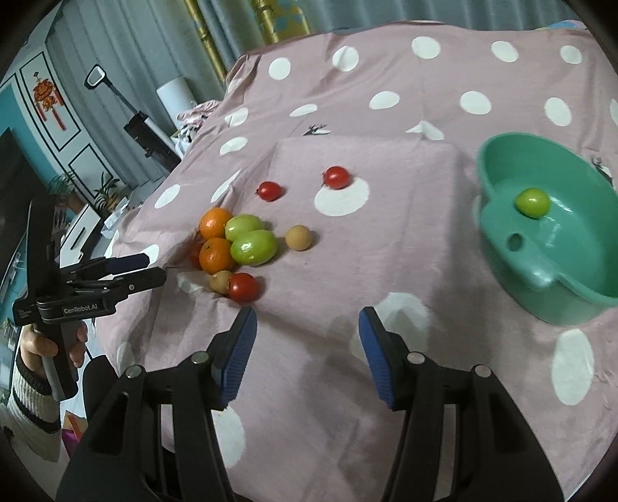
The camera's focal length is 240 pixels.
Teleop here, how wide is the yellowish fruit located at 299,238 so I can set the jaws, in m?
Roughly 0.028 m.
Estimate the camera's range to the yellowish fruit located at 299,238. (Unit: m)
About 0.235 m.
